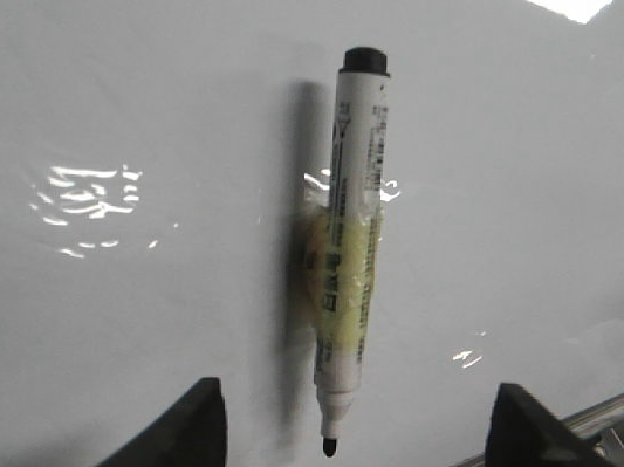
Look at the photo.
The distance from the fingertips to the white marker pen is 6 centimeters.
